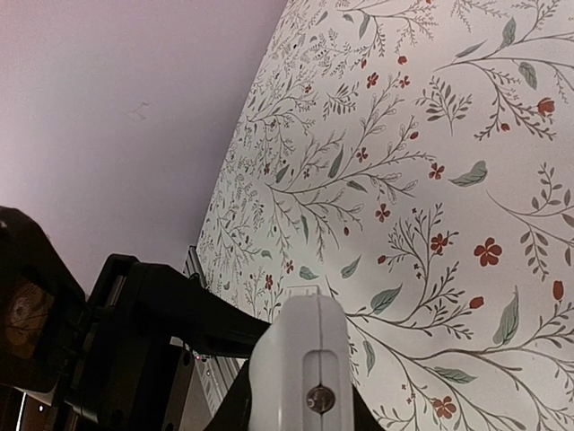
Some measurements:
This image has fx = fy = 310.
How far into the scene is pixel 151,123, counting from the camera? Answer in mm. The camera is 592 mm from pixel 151,123.
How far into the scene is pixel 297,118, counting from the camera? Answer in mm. The camera is 387 mm from pixel 297,118.
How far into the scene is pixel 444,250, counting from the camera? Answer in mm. The camera is 175 mm from pixel 444,250.
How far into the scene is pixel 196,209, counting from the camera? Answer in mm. The camera is 699 mm from pixel 196,209.
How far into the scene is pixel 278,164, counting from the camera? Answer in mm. The camera is 404 mm from pixel 278,164.
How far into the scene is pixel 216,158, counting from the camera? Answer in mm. The camera is 676 mm from pixel 216,158.
